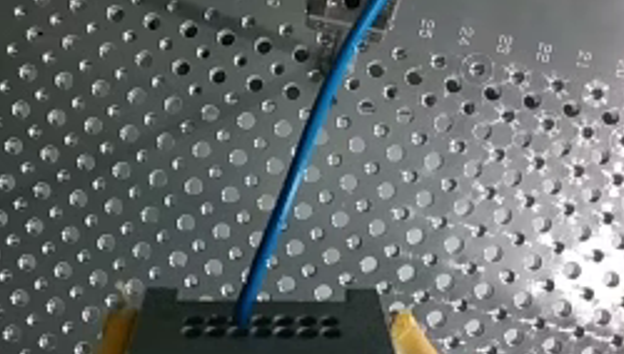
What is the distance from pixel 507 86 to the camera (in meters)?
0.399

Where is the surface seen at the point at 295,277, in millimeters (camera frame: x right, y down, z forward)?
(-8, 54, 396)

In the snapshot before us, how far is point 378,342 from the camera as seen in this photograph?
11.7cm

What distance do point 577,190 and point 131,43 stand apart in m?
0.244

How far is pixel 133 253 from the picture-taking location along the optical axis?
39.5 cm

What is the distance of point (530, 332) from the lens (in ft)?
1.302

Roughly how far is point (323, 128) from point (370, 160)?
0.030m

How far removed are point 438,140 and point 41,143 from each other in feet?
0.688

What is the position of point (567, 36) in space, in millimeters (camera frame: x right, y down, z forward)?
(128, -70, 399)

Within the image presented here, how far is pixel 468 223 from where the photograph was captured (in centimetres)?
39.7

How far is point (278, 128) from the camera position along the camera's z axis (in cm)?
39.8

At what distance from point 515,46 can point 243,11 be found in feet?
0.460

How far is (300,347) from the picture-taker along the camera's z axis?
11.5cm

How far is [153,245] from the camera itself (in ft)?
1.297

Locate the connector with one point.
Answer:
[260,342]
